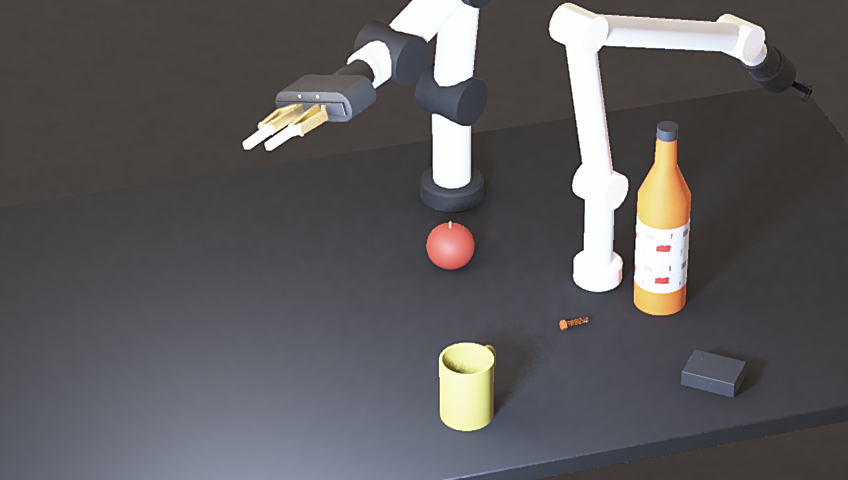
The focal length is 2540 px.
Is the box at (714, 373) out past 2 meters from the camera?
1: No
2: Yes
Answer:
2
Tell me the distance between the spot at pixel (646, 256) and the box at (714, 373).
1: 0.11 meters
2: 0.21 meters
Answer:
2
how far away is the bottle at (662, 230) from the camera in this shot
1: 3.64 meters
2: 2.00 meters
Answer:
1
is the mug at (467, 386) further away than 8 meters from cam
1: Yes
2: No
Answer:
2
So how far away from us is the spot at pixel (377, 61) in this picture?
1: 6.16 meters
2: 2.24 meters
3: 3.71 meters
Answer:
3
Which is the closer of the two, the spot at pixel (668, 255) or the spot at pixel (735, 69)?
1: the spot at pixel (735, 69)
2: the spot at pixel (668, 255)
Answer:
2
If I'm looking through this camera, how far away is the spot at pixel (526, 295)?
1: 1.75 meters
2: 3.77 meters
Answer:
2
